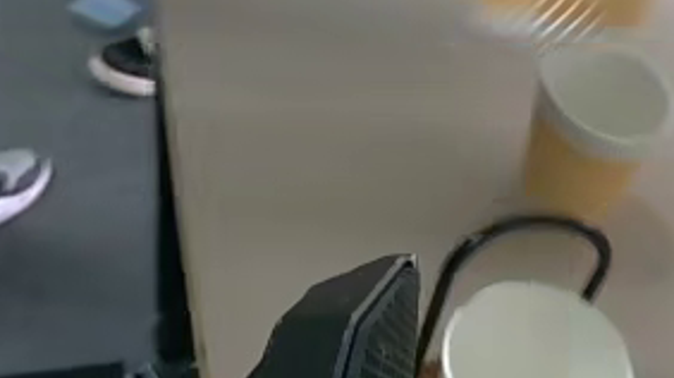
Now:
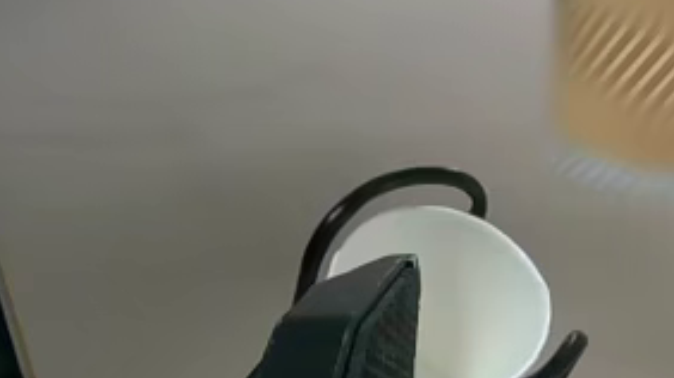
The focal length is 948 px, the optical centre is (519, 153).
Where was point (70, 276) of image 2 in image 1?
[244, 266]
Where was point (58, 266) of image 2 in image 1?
[235, 257]
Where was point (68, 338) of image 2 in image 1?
[234, 318]
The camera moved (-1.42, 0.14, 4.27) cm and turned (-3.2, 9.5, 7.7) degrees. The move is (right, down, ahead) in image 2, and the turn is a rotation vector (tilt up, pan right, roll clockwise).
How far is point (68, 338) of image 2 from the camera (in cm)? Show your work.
Same point in image 1: (234, 318)
Lens distortion: small
Corrected for the turn = (234, 318) rotated by (3.2, -9.5, -7.7) degrees = (79, 322)
Disparity in y = 322 - 338 = -16 px
Pixels from centre = 322 - 153 = 169 px
Depth = (focal length * move down - pixels from centre * move ahead) / disparity = (948 * 0.14 - 169 * 4.27) / (-16) = (132.72 - 721.63) / (-16) = -588.91 / (-16) = 36.8 cm
